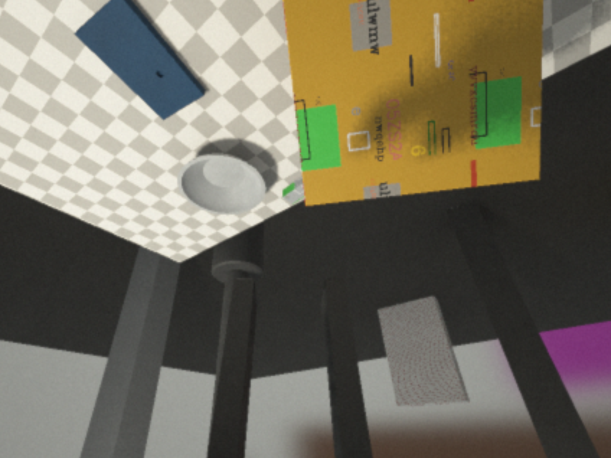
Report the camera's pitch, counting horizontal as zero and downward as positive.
roughly 35°
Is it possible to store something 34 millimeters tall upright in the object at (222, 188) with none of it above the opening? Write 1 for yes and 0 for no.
0
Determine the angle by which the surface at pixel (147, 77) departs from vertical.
roughly 90°
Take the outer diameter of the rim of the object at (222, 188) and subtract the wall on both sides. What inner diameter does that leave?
roughly 88 millimeters
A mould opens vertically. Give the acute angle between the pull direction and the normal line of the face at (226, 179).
roughly 1°
